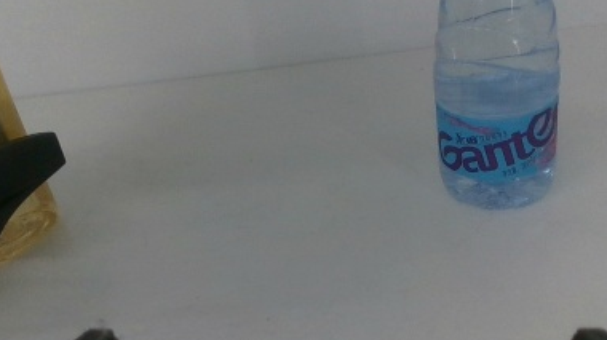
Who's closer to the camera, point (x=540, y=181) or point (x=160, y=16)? point (x=540, y=181)
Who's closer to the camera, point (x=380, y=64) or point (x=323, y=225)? point (x=323, y=225)
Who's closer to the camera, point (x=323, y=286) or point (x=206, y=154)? point (x=323, y=286)
